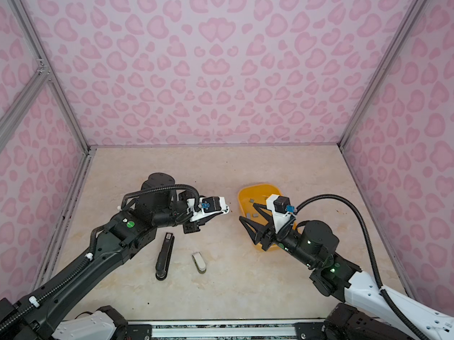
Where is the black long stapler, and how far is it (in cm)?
(164, 255), 86.8 cm
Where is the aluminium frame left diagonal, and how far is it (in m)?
(43, 74), 0.915 m
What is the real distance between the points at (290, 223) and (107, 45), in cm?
81.4
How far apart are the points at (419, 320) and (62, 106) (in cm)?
121.2
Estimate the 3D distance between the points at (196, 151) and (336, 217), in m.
0.62
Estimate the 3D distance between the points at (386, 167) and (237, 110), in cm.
60.2
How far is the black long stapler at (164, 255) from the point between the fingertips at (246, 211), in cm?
32.0
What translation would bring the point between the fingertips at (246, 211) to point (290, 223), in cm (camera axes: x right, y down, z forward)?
7.6, 0.7, -12.5
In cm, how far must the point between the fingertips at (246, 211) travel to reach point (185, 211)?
20.0
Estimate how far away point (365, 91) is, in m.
1.05
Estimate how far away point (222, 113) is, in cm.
114.3
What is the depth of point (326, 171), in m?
1.15
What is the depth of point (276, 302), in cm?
81.4
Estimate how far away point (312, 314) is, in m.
0.79
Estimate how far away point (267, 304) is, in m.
0.81
